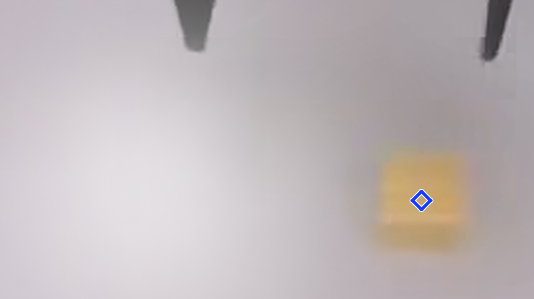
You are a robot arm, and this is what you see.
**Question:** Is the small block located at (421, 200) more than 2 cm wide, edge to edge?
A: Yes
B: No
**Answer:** A

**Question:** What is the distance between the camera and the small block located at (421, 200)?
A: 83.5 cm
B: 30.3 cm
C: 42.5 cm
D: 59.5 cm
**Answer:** B

